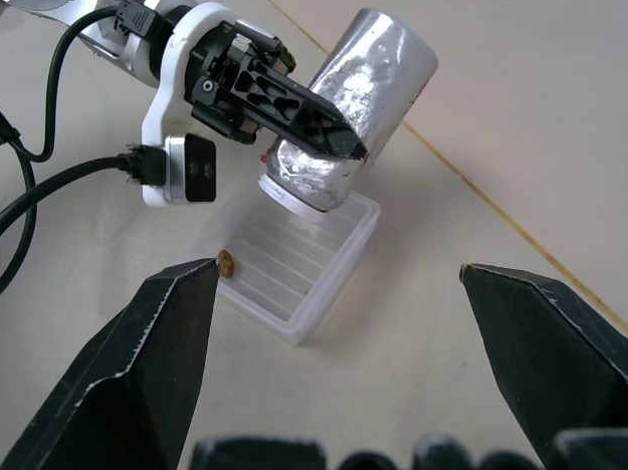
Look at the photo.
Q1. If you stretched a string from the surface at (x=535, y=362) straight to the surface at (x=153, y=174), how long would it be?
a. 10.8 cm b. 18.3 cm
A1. b

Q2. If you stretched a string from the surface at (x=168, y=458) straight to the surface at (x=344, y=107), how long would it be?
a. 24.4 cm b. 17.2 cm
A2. b

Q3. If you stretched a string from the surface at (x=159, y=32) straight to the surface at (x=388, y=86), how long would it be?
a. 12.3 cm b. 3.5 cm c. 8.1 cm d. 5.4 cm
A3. a

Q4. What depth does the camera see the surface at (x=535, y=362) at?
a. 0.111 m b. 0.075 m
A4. b

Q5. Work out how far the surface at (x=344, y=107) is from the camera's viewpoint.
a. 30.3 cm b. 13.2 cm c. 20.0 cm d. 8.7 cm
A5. c

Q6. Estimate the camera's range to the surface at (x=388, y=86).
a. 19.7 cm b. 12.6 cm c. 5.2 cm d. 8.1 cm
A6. a

